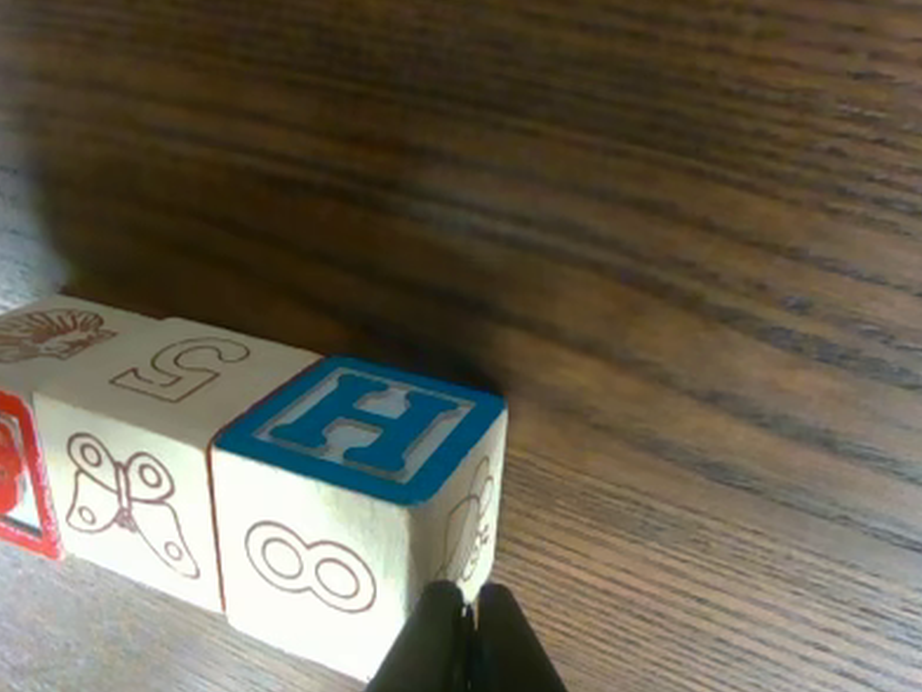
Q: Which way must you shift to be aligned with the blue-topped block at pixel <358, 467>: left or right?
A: left
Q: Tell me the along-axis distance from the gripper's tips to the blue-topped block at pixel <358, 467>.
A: 0.3 inches
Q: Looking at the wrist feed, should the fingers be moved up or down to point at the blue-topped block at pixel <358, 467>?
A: up
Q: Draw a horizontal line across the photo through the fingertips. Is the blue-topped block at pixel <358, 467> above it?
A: yes
